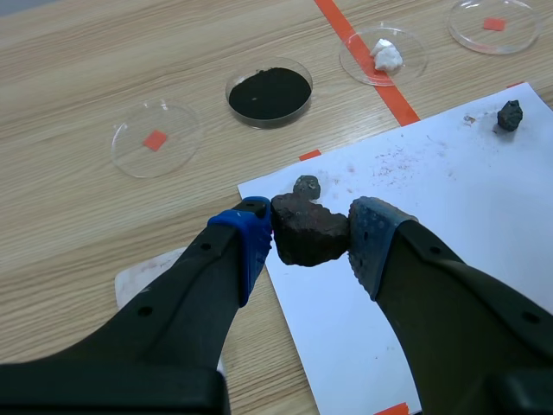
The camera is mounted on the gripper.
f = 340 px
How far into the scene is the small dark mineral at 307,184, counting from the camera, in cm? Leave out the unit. 27.9
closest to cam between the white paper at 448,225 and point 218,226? point 218,226
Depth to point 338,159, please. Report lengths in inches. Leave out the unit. 12.1
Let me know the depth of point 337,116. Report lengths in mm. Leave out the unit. 330
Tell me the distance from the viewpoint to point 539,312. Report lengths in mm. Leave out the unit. 74
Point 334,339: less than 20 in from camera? Yes
